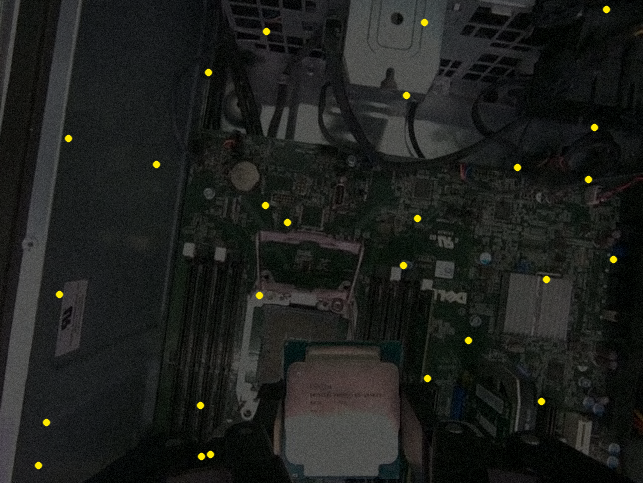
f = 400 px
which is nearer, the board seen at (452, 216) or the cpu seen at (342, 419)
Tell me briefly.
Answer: The cpu is in front.
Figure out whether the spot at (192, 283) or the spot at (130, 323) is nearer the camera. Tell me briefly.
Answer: The spot at (130, 323).
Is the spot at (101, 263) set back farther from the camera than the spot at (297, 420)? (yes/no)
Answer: yes
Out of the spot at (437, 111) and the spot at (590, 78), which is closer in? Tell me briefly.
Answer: It's the spot at (590, 78).
